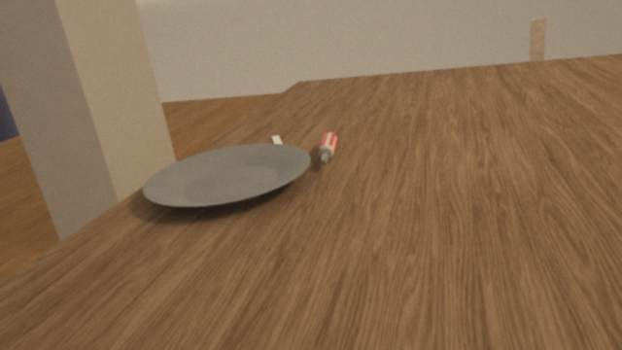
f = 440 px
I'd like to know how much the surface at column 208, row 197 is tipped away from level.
Roughly 1°.
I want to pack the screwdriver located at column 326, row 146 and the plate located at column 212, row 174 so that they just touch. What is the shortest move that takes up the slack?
Roughly 1.6 centimetres.
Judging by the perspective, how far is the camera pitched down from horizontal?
Roughly 21°.
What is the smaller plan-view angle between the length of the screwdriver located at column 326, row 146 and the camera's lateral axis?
Roughly 83°.
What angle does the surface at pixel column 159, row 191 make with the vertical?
Roughly 65°.
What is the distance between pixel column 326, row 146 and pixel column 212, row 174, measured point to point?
Roughly 17.9 centimetres.
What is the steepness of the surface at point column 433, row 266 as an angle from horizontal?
Roughly 0°.
